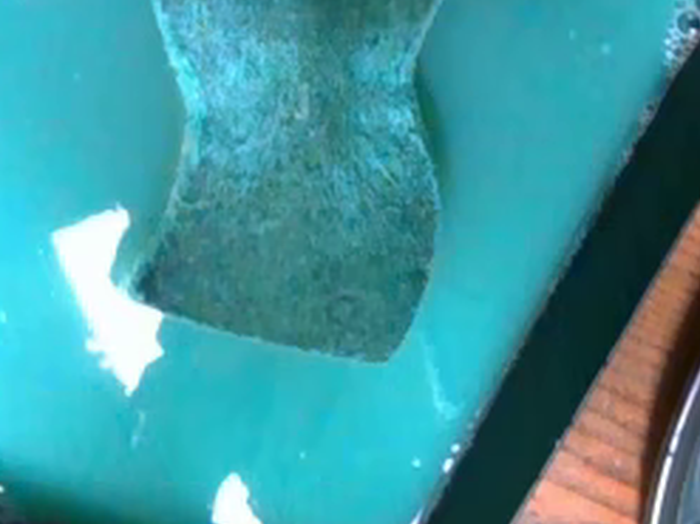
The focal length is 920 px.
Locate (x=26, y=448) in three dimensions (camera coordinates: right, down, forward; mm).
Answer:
(-85, 50, 260)

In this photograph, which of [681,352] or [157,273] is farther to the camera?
[681,352]

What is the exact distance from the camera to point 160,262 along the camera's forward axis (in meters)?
0.219

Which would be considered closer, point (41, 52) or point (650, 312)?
point (41, 52)

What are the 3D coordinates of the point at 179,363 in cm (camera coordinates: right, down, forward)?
(-4.4, 2.7, 25.2)

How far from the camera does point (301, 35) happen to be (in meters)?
0.204

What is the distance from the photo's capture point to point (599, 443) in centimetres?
27.3

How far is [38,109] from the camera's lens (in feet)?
0.748

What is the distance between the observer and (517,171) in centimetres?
23.4

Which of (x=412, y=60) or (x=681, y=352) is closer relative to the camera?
(x=412, y=60)

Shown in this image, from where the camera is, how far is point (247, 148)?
8.32 inches

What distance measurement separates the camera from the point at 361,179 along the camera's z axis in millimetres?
212

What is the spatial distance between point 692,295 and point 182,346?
0.143m

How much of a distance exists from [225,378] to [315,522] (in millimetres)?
53

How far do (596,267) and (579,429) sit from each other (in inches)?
2.42

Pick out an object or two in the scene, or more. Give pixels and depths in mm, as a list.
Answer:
- green sponge (298, 69): 206 mm

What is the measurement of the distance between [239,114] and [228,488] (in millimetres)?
111

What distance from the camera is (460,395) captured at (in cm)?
25.7
